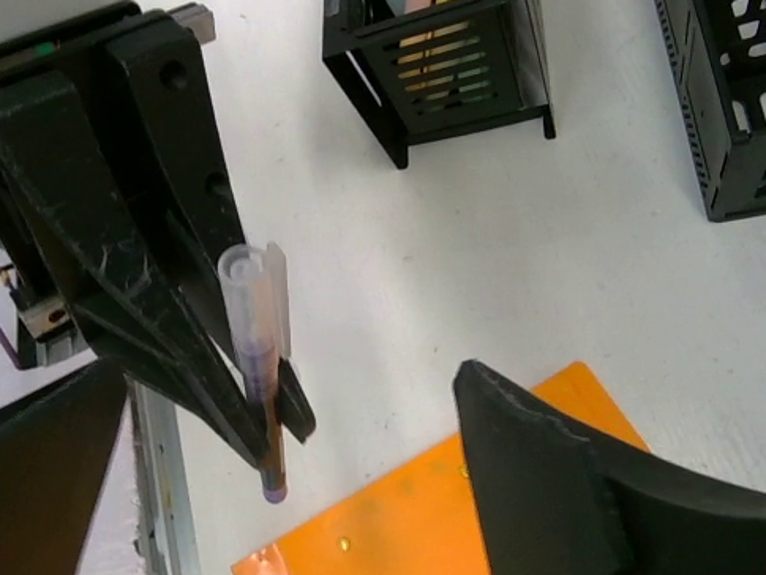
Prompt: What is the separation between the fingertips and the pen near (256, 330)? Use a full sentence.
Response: The pen near (256, 330) lies roughly 2 centimeters from the fingertips.

